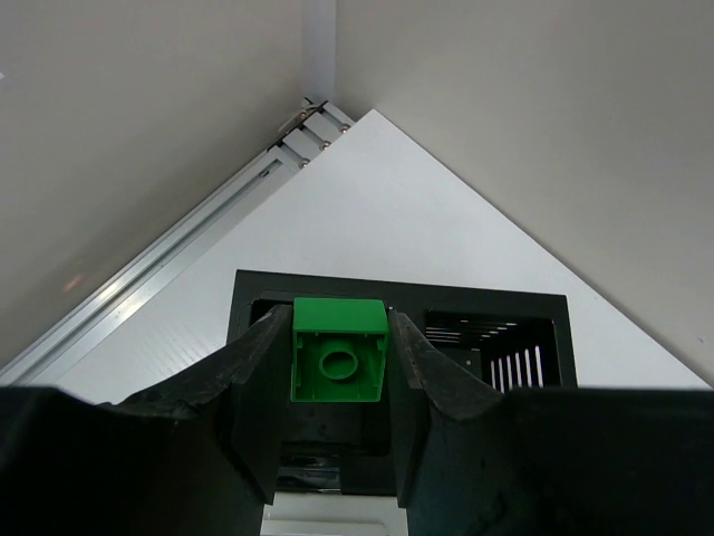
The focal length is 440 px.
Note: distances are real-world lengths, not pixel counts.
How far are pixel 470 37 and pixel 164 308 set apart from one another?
0.311 m

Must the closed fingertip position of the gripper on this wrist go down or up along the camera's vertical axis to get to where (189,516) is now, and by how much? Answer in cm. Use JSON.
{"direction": "down", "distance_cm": 2.0}

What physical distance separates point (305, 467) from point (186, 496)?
0.508 feet

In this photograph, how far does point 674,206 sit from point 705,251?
0.043m

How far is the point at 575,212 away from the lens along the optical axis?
364 millimetres

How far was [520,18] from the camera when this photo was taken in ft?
0.922

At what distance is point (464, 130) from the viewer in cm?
38.5

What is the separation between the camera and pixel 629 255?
35.5cm

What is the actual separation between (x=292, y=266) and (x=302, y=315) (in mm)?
232

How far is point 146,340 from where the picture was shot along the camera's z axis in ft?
1.112

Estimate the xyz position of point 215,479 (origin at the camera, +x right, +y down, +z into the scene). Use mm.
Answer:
(-23, 33, 70)

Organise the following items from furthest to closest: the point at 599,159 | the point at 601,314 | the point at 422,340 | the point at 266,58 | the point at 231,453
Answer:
the point at 601,314
the point at 266,58
the point at 599,159
the point at 422,340
the point at 231,453

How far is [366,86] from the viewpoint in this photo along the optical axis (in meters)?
0.433

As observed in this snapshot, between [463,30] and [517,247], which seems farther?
[517,247]

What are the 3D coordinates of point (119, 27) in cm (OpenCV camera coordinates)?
(-13.5, -13.9, 24.6)

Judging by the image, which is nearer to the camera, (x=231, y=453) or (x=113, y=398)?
(x=231, y=453)

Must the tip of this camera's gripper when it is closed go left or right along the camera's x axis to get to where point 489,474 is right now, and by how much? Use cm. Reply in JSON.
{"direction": "right", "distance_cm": 2.0}

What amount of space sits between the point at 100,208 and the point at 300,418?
0.216 metres

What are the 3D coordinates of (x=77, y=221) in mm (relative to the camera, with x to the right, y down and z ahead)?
(-203, -37, 316)

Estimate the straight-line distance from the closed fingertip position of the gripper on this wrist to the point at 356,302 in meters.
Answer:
0.009

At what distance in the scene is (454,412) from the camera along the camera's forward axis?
0.214ft

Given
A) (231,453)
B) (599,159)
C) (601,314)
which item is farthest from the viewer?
(601,314)

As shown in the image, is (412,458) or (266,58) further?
(266,58)

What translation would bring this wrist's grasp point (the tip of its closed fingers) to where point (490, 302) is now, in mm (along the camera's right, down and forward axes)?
(80, 0, 95)

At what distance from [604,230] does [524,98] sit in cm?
12.7

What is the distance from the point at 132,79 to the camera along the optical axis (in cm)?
27.5

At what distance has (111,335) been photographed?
337 mm
